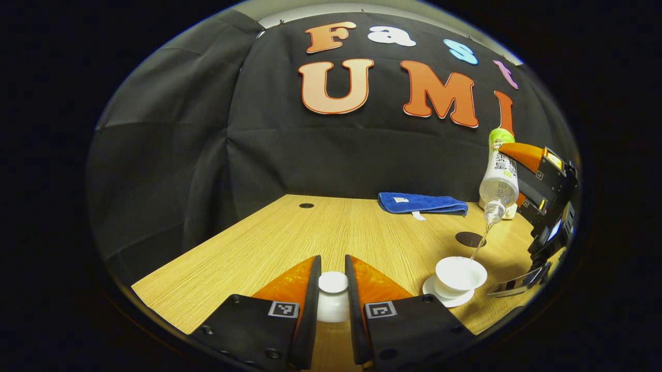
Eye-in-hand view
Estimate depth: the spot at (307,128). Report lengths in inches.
Somewhere near 25.0 inches.
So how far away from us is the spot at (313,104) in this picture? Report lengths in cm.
60.0 centimetres or so.
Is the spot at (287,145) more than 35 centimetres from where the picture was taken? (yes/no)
yes
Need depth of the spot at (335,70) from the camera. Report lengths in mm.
Somewhere near 536 millimetres.
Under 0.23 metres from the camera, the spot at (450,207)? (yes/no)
no
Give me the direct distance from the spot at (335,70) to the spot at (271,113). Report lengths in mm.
roughly 353 millimetres
